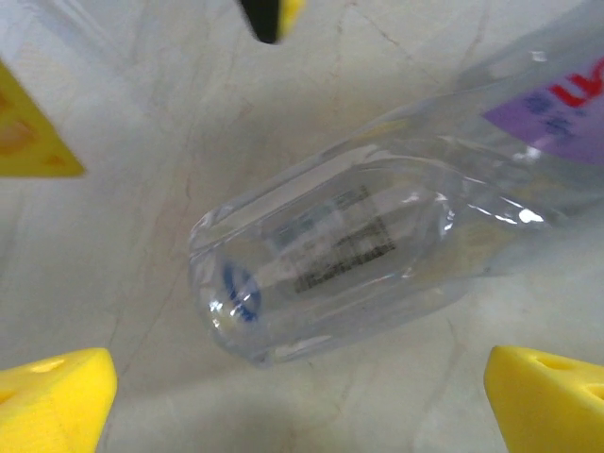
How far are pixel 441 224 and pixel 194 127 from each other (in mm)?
142

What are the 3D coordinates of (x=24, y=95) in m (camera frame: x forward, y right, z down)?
(0.089, -0.066, -0.032)

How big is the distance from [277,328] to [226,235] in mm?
50

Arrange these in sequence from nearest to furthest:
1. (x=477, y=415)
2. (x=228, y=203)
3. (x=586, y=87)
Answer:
1. (x=477, y=415)
2. (x=586, y=87)
3. (x=228, y=203)

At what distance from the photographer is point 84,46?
11.82 inches

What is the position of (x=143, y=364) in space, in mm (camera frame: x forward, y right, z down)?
(159, -66, 59)

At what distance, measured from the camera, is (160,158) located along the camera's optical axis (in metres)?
0.21

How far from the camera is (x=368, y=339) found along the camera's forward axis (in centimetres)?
12.7

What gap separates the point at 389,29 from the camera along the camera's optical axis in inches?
6.94

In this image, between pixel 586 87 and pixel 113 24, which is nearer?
pixel 586 87

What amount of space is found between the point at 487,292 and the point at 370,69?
112 millimetres

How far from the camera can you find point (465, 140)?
140 millimetres

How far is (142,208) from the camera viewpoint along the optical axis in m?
0.20

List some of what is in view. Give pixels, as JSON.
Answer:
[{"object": "clear bottle", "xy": [330, 264]}]

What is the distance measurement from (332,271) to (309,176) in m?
0.05

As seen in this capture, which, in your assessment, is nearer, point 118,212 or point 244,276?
point 244,276

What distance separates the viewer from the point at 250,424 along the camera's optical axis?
13.2cm

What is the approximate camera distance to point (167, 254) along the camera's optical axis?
0.18 metres
